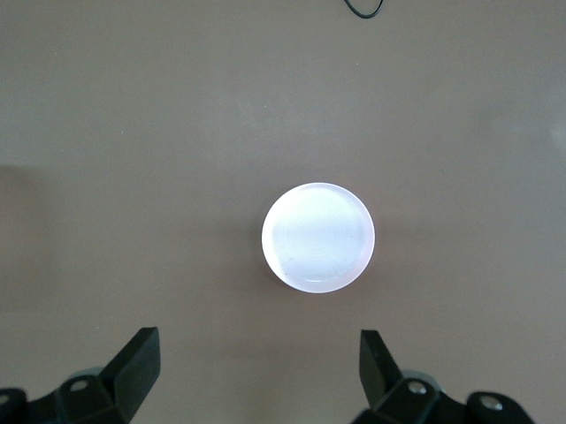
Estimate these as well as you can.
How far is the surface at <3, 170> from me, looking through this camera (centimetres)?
57.6 centimetres from the camera.

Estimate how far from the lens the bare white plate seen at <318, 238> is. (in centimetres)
57.6 centimetres or so.

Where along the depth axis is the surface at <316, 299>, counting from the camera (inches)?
About 23.5 inches.

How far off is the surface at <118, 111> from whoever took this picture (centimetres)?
56.1 centimetres, roughly.

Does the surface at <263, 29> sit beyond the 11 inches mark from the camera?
yes

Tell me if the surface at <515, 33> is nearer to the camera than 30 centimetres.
no

